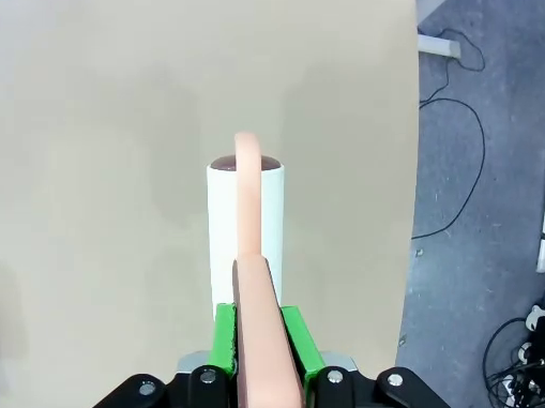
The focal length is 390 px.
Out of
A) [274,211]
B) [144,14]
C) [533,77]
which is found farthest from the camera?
[533,77]

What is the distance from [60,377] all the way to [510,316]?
1517mm

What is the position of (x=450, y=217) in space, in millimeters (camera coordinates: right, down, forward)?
(613, 42, 1248)

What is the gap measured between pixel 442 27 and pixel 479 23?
16.1cm

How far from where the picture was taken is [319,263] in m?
0.37

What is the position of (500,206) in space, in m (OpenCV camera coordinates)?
(0.825, -0.002, 1.242)

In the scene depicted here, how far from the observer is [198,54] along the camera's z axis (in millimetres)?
351

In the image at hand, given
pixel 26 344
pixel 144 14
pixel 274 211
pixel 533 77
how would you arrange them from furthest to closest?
pixel 533 77
pixel 26 344
pixel 144 14
pixel 274 211

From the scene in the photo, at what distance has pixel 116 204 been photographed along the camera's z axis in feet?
1.20

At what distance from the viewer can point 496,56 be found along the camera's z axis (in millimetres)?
1180

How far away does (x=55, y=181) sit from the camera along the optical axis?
0.36 metres

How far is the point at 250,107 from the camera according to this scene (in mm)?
357

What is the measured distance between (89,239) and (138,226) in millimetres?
58

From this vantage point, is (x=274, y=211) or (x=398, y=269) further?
(x=398, y=269)

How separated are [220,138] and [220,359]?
0.27m

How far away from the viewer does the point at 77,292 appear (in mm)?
377

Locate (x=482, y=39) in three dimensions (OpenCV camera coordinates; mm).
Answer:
(751, -603, 1173)

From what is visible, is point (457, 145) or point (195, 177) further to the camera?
point (457, 145)

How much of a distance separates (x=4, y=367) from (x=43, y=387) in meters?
0.06

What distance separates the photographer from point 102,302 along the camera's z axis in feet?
1.24

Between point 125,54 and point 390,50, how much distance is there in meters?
0.26

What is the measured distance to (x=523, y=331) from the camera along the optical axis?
4.264ft

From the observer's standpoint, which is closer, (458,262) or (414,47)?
(414,47)
